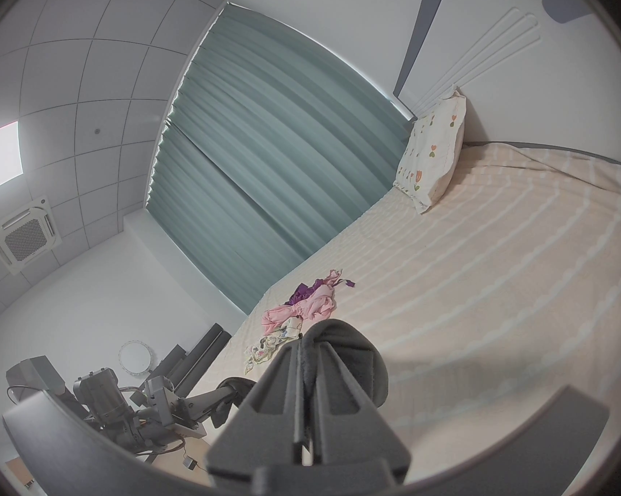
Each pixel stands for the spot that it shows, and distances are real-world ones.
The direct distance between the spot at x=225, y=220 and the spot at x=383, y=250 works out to 2.05m.
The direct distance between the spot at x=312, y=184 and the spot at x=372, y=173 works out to 0.55m.
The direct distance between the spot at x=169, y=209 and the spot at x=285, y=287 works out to 2.37m.
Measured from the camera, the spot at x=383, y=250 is 0.67m away.
